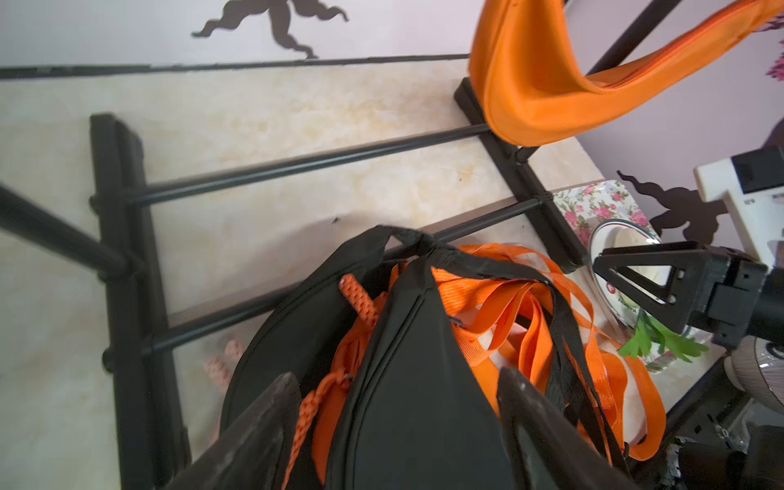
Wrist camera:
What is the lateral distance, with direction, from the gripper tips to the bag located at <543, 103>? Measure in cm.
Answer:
right by 13.8
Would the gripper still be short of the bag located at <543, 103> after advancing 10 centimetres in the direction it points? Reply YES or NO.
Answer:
YES
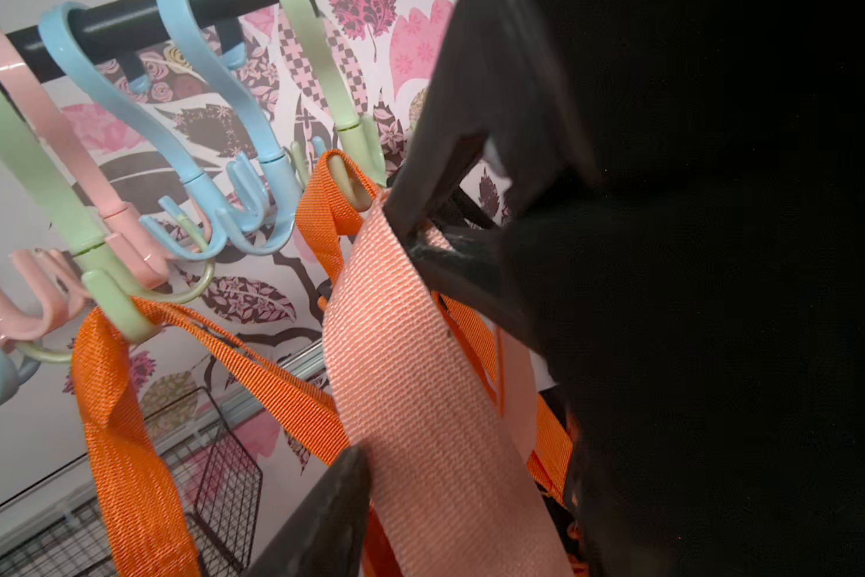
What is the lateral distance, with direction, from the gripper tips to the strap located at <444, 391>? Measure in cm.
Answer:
left by 0.5
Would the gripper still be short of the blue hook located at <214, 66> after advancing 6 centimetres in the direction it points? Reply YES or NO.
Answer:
YES
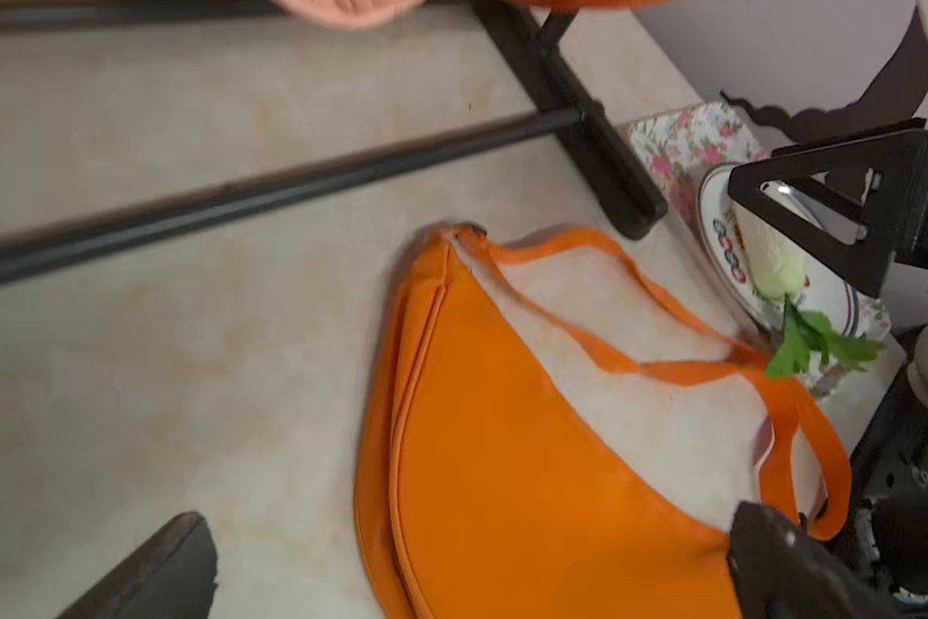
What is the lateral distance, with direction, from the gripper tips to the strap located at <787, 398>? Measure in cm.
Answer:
right by 26.5
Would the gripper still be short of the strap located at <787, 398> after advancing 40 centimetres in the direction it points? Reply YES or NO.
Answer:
NO
